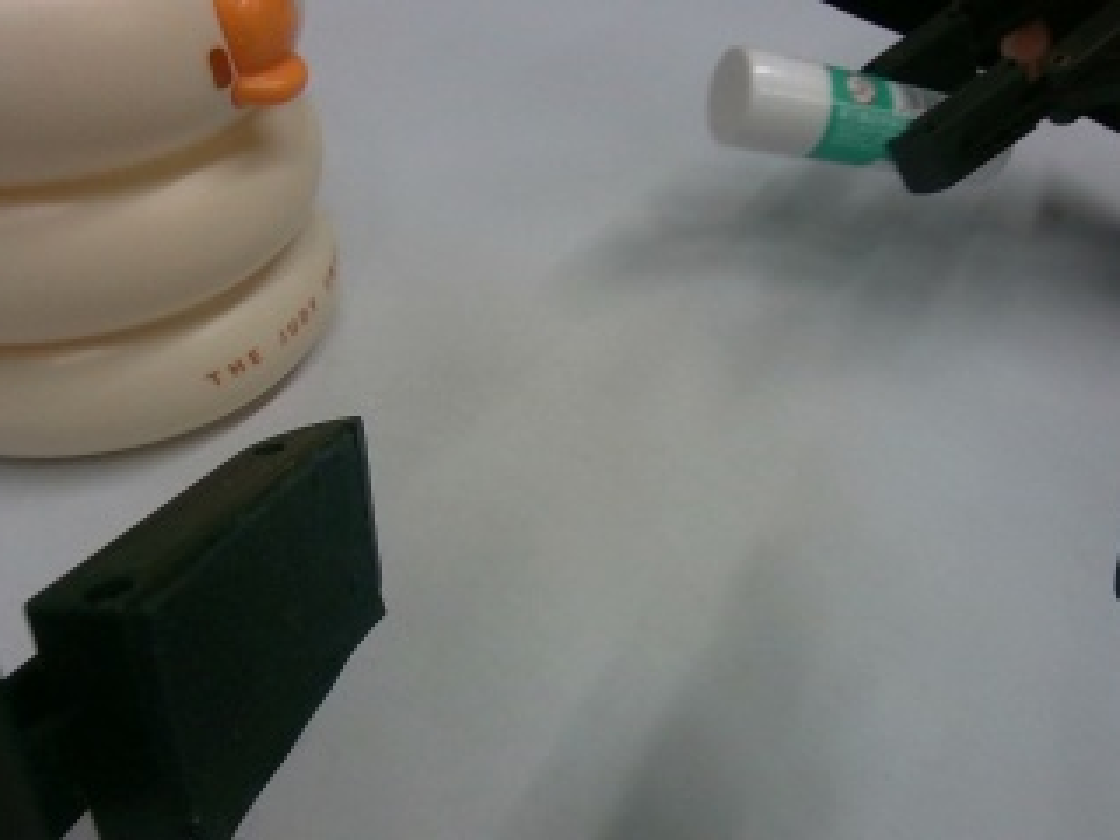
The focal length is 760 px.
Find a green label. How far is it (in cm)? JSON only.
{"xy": [869, 113], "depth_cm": 21.3}
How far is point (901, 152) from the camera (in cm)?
21.9
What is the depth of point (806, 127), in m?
0.208
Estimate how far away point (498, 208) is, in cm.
25.2
